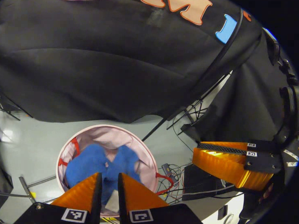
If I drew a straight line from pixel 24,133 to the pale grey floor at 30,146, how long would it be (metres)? about 0.13 m
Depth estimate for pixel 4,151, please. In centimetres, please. about 44 cm
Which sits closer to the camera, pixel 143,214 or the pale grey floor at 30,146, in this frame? pixel 143,214
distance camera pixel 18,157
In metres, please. about 0.49 m
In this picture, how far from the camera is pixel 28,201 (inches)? about 14 in
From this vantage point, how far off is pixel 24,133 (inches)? about 24 in
